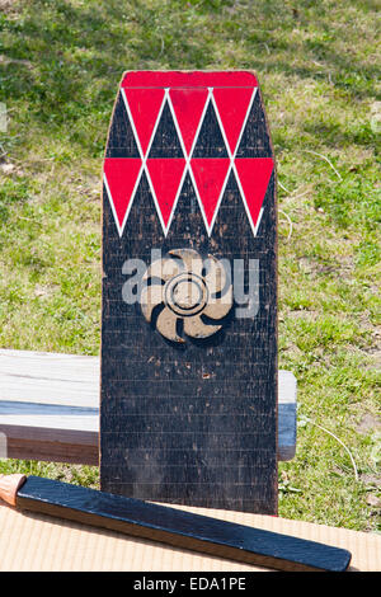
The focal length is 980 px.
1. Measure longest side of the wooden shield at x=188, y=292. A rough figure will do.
1.2 m
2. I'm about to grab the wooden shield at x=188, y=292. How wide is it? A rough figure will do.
0.5 m
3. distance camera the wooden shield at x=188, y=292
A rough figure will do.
2.8 m
